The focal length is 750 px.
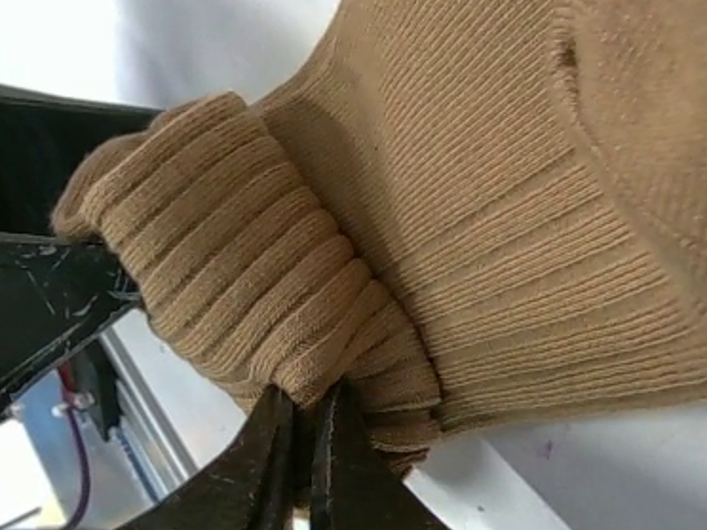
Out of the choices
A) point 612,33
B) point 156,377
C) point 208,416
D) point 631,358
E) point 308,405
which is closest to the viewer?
point 612,33

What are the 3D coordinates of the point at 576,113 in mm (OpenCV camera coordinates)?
(26, -18, 90)

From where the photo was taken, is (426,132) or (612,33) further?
(426,132)

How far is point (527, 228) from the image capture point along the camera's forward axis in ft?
0.36

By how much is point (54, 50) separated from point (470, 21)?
260 mm

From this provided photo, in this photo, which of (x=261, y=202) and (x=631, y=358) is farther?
(x=261, y=202)

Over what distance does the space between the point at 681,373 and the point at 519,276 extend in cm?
2.7

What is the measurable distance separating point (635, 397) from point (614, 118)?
4.2 centimetres

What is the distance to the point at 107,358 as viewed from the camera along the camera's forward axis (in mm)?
404

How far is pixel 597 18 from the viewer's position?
0.270 ft

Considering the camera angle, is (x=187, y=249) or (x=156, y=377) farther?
(x=156, y=377)

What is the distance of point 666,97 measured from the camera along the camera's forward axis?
74mm

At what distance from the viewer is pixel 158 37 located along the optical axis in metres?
0.22

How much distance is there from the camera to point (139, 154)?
0.14 metres

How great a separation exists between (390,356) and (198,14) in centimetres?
10.8

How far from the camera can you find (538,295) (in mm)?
110

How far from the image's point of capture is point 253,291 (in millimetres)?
133

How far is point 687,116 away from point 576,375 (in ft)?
0.16

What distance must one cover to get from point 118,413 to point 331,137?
1.073 ft

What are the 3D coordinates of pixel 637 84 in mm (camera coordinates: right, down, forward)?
(29, -19, 78)

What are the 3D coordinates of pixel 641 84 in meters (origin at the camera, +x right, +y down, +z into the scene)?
(0.029, -0.018, 0.078)

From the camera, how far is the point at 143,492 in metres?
0.42

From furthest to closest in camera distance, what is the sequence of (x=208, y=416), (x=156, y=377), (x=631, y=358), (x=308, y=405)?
(x=156, y=377), (x=208, y=416), (x=308, y=405), (x=631, y=358)
